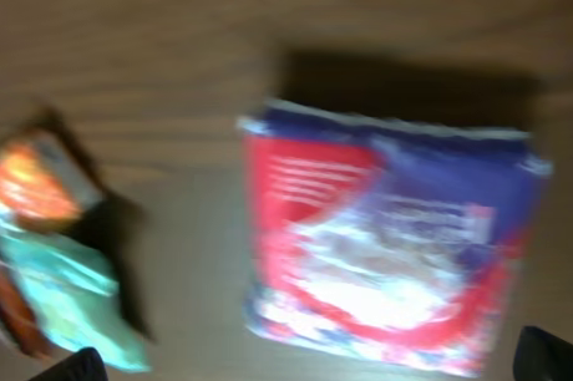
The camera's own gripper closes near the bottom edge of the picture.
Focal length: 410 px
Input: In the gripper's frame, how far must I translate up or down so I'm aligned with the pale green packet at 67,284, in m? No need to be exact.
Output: It's 0.06 m down in the gripper's frame.
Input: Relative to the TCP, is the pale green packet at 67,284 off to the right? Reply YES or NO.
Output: NO
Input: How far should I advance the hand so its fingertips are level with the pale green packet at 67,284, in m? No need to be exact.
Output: Estimated 0.13 m.
